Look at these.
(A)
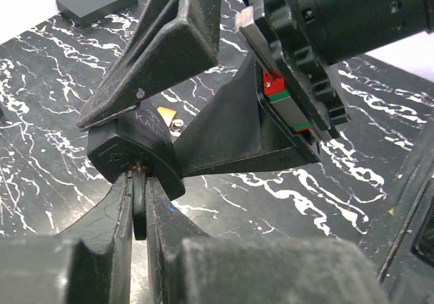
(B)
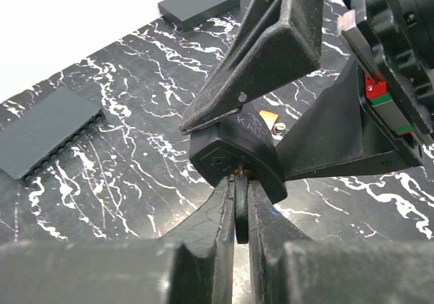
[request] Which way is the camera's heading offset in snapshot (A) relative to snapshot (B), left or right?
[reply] right
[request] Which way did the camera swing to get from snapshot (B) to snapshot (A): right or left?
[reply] right
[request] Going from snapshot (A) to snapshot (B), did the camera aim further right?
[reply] no
